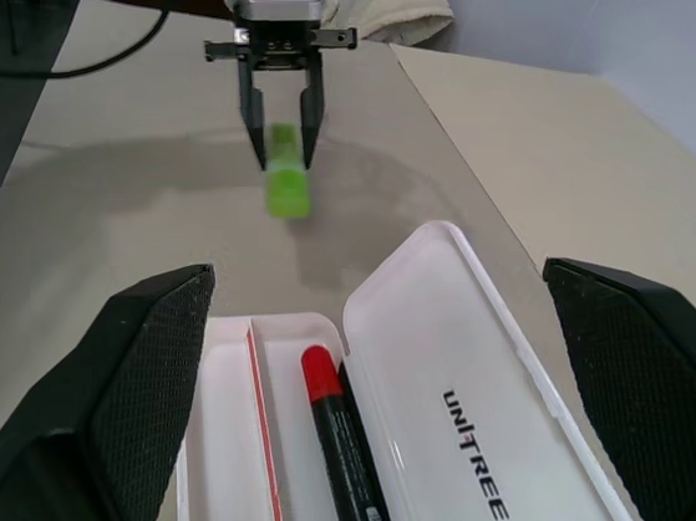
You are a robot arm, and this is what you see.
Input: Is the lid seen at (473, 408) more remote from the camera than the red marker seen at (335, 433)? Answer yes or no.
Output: No.
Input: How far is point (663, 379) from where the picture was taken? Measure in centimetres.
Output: It's 7 centimetres away.
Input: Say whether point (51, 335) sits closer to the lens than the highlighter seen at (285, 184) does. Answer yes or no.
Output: Yes.
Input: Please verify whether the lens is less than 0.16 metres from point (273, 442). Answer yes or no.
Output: No.
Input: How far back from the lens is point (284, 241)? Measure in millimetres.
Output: Roughly 338 millimetres from the viewpoint.
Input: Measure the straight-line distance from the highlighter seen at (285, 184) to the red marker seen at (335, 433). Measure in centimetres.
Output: 15 centimetres or so.
